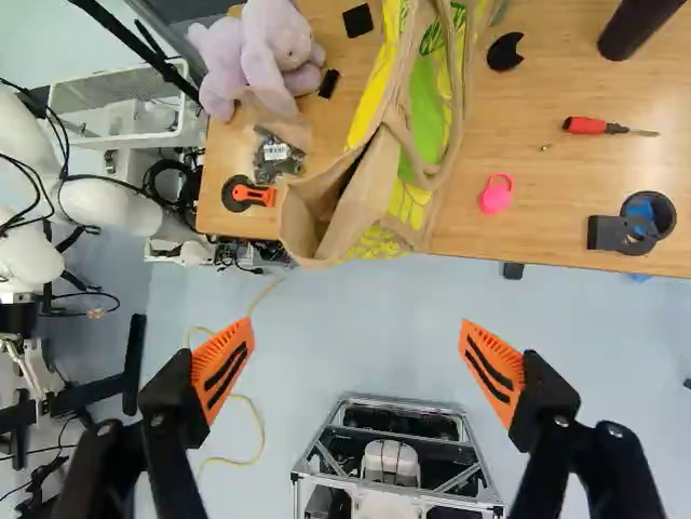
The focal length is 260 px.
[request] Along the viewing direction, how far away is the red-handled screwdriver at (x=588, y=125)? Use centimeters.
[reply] Somewhere near 45.9 centimetres.
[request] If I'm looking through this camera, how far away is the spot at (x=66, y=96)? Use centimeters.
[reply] Approximately 78.0 centimetres.
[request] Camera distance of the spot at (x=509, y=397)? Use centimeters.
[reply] Approximately 12.3 centimetres.
